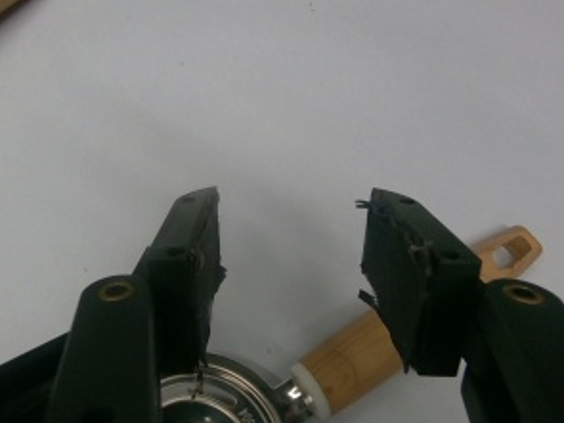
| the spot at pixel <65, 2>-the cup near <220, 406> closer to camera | the cup near <220, 406> |
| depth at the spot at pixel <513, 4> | 10.5 inches |
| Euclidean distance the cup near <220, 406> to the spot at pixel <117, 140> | 4.8 inches |
